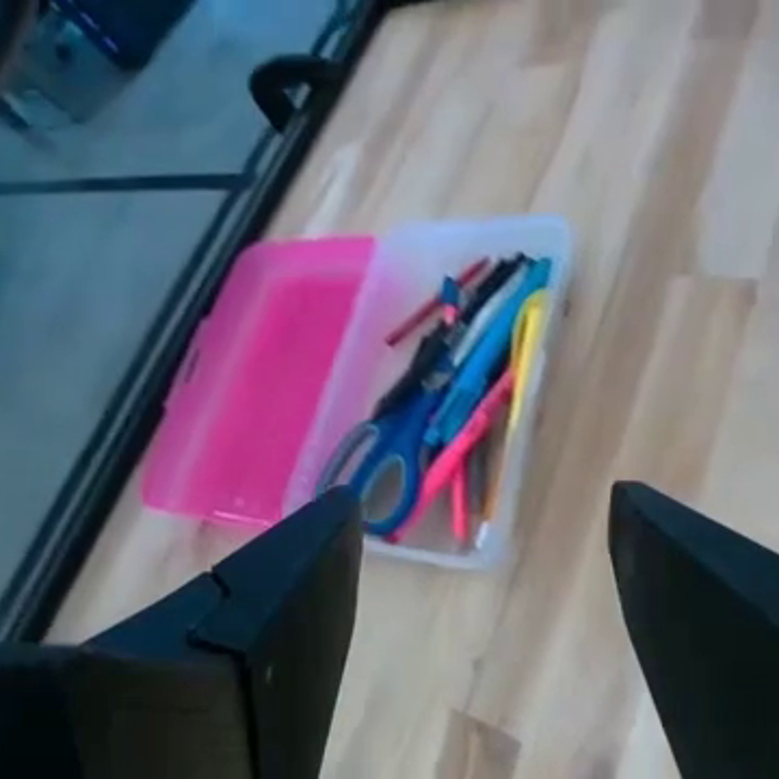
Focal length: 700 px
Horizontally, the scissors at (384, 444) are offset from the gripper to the left.
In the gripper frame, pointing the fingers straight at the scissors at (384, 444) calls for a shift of 1 inch to the left and 4 inches down.
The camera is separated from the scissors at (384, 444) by 16 inches.
